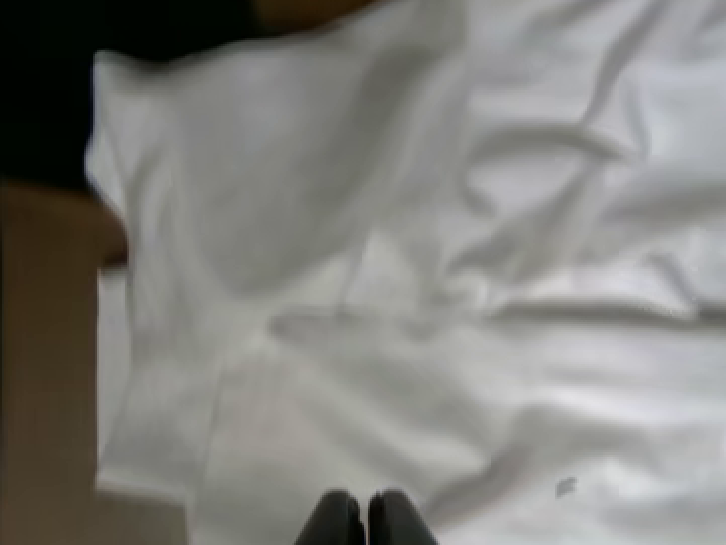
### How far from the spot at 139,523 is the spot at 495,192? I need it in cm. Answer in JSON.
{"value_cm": 21.2}

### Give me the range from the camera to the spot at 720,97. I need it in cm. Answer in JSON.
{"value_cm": 27.6}

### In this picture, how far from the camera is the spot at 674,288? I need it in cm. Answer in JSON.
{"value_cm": 28.6}

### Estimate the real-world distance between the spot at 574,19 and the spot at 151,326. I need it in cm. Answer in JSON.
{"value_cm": 21.4}

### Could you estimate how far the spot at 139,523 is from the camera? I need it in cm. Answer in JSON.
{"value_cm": 28.5}

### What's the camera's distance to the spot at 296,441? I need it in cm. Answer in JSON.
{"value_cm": 28.4}

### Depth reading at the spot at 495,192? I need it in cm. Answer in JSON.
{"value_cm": 27.4}

